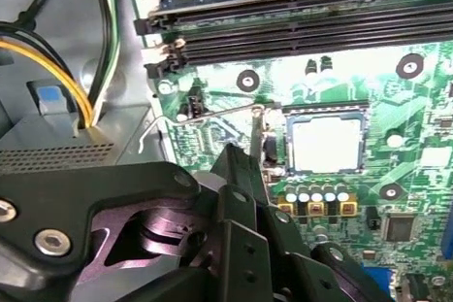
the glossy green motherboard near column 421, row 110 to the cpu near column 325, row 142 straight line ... 4.8 centimeters
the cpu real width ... 3.9 centimeters
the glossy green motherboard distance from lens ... 18.8 centimeters
